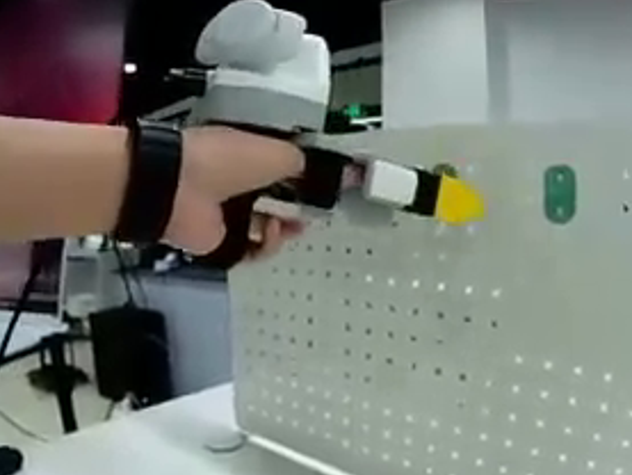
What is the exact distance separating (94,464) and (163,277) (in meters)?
2.224

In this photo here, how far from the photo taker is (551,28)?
2530mm

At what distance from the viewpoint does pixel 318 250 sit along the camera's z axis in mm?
504

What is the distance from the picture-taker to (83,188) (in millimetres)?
193

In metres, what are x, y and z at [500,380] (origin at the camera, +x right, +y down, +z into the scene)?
(0.156, 0.116, 0.373)

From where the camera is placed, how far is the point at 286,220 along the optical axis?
29.4 centimetres

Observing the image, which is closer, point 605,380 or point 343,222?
point 605,380

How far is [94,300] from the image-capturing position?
4.702m

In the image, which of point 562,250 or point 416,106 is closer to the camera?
point 562,250

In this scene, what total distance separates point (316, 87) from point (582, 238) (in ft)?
0.742

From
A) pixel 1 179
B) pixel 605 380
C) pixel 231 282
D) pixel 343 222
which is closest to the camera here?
pixel 1 179

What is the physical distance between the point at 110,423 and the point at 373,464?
0.412 meters

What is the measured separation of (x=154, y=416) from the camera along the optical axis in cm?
66.8

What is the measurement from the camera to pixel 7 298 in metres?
0.832

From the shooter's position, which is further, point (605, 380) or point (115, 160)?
point (605, 380)

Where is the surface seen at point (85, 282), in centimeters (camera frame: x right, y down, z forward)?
(-254.4, 39.0, 489.6)

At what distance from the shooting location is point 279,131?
262 mm

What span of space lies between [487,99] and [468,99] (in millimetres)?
110

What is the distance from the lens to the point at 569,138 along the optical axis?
33.3 cm

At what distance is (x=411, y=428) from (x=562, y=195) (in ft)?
0.849

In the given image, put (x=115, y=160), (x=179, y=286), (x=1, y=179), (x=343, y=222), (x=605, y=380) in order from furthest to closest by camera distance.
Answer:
(x=179, y=286), (x=343, y=222), (x=605, y=380), (x=115, y=160), (x=1, y=179)

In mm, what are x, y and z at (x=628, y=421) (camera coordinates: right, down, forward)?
(243, 131, 297)

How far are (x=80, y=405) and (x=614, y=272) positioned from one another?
300.8 cm
